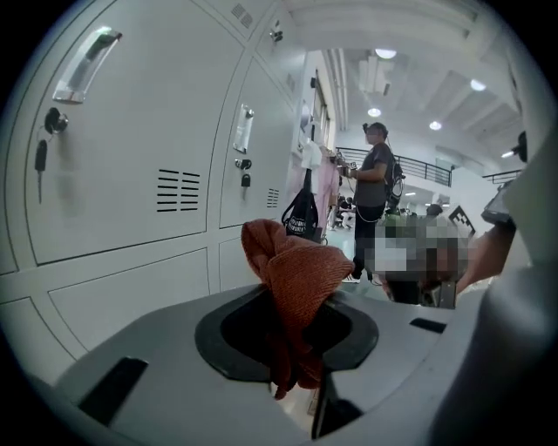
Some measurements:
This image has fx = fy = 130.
* **real distance point <197, 202> to the rust-red knitted cloth seen at <296, 270>:** 199 mm
* **measured depth of point <203, 259>:** 227 mm
* **distance between point <203, 259> and point <327, 287>:** 236 mm
